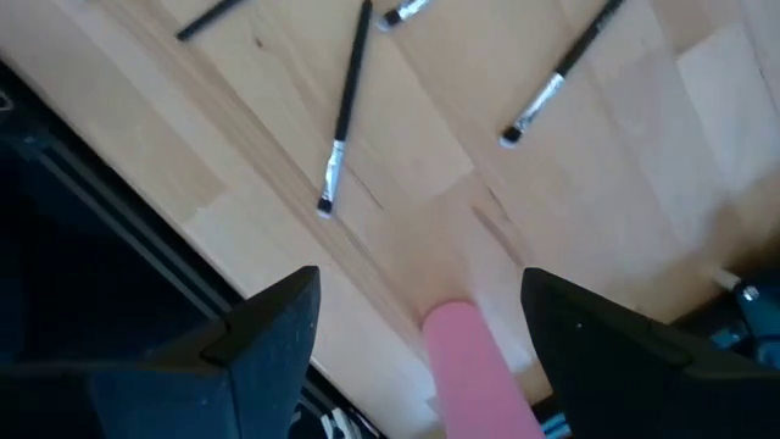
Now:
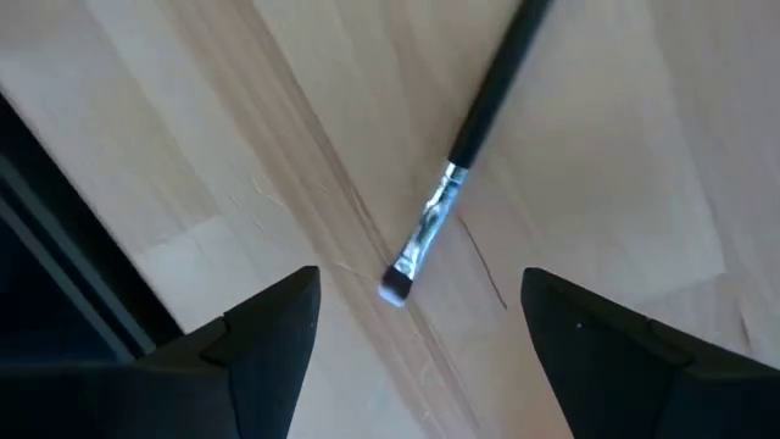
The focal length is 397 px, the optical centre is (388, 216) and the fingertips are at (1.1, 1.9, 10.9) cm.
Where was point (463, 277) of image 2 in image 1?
[356, 195]
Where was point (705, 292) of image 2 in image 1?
[469, 179]
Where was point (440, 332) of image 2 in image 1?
[353, 229]
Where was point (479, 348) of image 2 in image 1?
[378, 235]
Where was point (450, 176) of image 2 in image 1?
[336, 146]
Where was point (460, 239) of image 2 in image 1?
[348, 174]
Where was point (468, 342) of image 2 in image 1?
[370, 232]
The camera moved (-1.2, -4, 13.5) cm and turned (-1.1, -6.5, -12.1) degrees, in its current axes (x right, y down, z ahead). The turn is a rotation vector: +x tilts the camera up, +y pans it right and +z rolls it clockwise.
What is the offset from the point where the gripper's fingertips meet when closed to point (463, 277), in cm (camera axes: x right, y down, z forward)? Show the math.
In image 1: (356, 195)
Lens distortion: small
Without the rotation = (356, 195) rotated by (1.1, 6.5, 12.1) degrees = (407, 186)
Parallax in y = 186 - 277 = -91 px
Pixels from centre = 186 - 216 = -30 px
Depth = (focal length × move down - pixels from centre × move ahead) / parallax = (397 × (-4) - (-30) × 13.5) / (-91) = (-1588 - (-405)) / (-91) = -1183 / (-91) = 13.0 cm
Right of the camera = (x - centre x) × depth / focal length = (463 - 388) × 13.0 / 397 = 2.5 cm
Down from the camera = (y - centre y) × depth / focal length = (277 - 216) × 13.0 / 397 = 2.0 cm
From the fingertips = (right, down, depth) - fingertips = (2.5, 2.0, 13.0) - (1.1, 1.9, 10.9) = (1.4, 0.1, 2.1) cm
If I closed now, would that point be between the fingertips? no
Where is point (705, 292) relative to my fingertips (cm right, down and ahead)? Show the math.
In image 1: (469, 179)
Lens distortion: small
Without the rotation = (469, 179) rotated by (1.1, 6.5, 12.1) degrees = (524, 193)
Parallax in x = 524 - 705 = -181 px
Pixels from centre = 524 - 388 = 136 px
Depth = (focal length × move right - pixels from centre × move ahead) / parallax = (397 × (-1.2) - 136 × 13.5) / (-181) = (-476.4 - 1836) / (-181) = -2312.4 / (-181) = 12.8 cm
Right of the camera = (x - centre x) × depth / focal length = (705 - 388) × 12.8 / 397 = 10.2 cm
Down from the camera = (y - centre y) × depth / focal length = (292 - 216) × 12.8 / 397 = 2.5 cm
From the fingertips = (right, down, depth) - fingertips = (10.2, 2.5, 12.8) - (1.1, 1.9, 10.9) = (9.1, 0.6, 1.9) cm
If I closed now, would that point be between the fingertips? no
